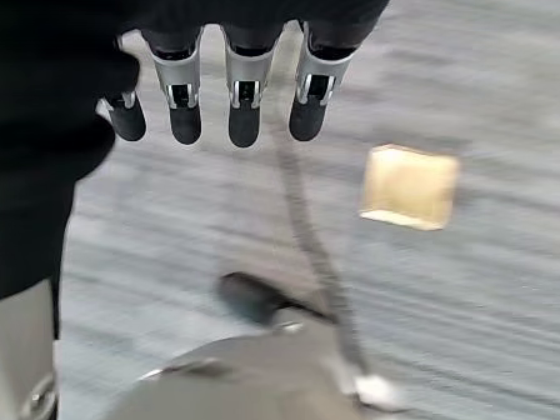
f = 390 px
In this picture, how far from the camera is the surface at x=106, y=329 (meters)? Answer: approximately 0.546 meters
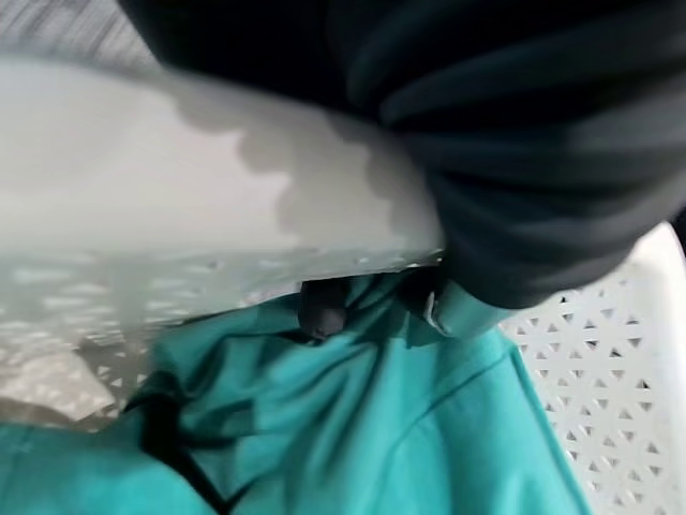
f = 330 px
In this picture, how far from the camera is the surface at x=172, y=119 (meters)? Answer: approximately 0.044 meters
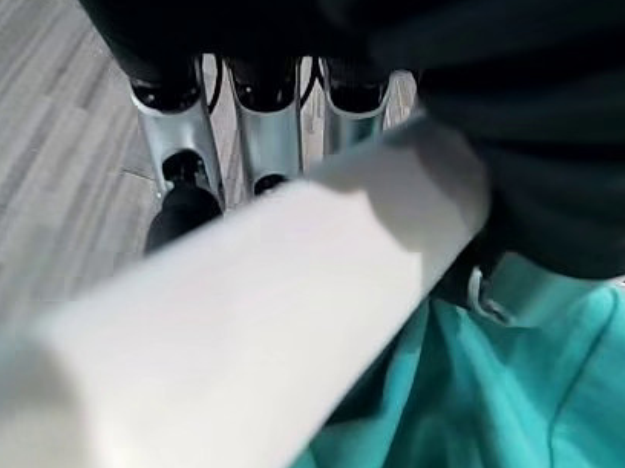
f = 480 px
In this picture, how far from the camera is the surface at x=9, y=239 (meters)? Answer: approximately 0.767 meters
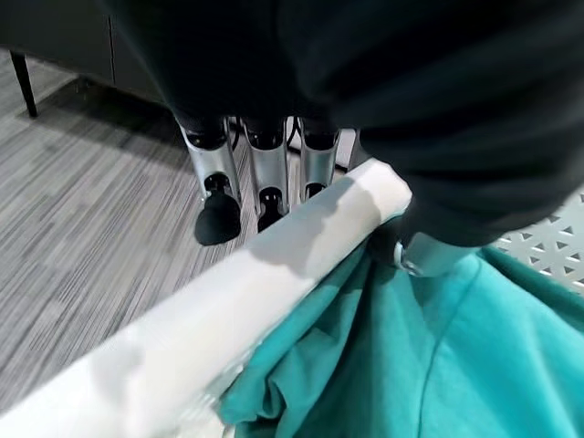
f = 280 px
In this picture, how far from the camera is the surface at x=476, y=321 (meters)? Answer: approximately 0.110 meters
